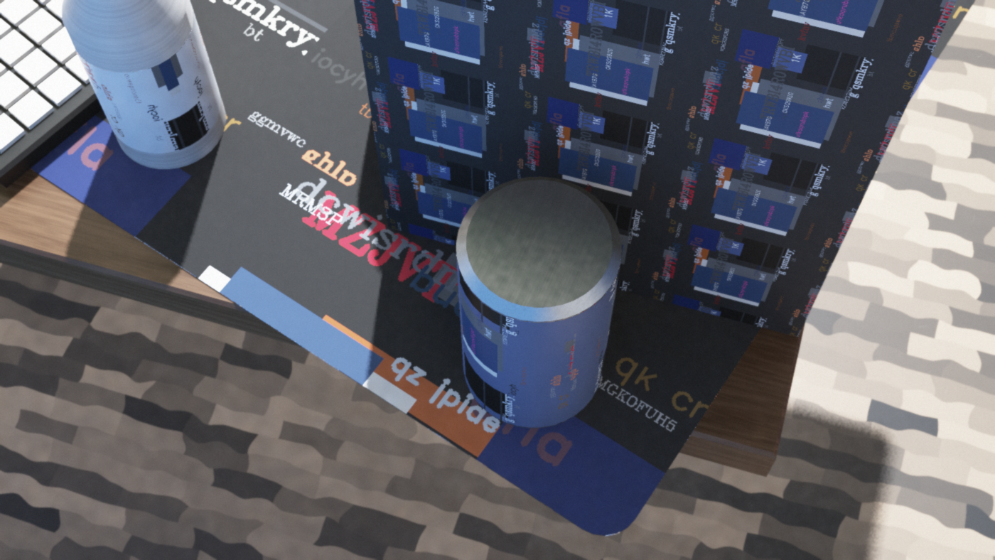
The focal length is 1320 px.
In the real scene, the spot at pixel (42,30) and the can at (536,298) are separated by 35.0 cm, point to point.
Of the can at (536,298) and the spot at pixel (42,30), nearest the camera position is the can at (536,298).
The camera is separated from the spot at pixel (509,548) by 130.6 cm.
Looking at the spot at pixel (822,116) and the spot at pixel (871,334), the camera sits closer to the spot at pixel (822,116).
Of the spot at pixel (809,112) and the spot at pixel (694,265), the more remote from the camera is the spot at pixel (694,265).
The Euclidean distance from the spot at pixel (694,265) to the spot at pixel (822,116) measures 13.6 cm.
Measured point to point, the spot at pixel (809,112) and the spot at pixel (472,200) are 18.3 cm apart.
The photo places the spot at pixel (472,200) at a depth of 61.5 cm.
